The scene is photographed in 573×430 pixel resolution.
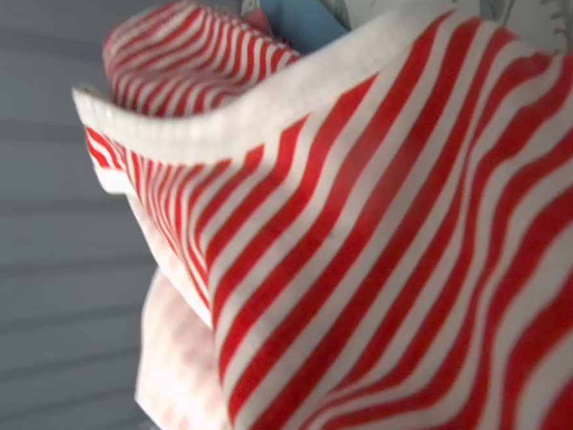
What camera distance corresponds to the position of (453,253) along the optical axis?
10.7cm

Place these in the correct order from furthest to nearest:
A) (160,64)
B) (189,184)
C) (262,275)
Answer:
(160,64), (189,184), (262,275)

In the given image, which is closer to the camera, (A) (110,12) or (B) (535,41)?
(B) (535,41)

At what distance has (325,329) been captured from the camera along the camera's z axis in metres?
0.118

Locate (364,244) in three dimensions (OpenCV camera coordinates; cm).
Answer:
(2.3, 0.8, 12.4)

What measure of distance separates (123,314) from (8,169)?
15.9cm

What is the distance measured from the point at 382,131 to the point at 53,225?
32.0cm

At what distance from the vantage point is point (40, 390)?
0.447 m

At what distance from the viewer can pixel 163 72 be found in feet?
0.680

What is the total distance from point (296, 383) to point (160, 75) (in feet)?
0.475

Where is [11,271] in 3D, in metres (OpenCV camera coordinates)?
(-0.214, 0.045, 0.377)

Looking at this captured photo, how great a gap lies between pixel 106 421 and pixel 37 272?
0.693 feet

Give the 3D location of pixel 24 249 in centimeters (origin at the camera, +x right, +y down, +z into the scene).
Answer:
(-20.1, 2.9, 37.3)

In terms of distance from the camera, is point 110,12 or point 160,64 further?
point 110,12

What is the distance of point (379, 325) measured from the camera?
4.39 inches

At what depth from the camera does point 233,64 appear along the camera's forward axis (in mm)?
195

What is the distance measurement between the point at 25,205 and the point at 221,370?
0.948 feet

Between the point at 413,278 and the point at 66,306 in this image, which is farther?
the point at 66,306

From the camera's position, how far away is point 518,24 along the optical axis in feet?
0.425

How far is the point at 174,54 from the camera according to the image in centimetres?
21.6

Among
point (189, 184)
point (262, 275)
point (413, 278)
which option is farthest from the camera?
point (189, 184)

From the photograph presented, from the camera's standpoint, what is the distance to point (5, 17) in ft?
0.984
